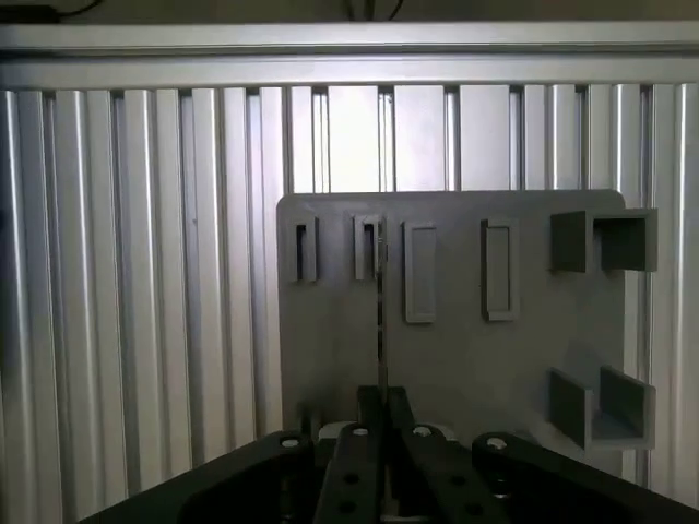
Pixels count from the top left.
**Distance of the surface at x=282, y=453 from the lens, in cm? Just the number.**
9.4

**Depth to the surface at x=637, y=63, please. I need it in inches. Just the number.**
10.2

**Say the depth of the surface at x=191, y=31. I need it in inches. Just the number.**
9.9

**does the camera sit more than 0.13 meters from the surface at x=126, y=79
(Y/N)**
Y

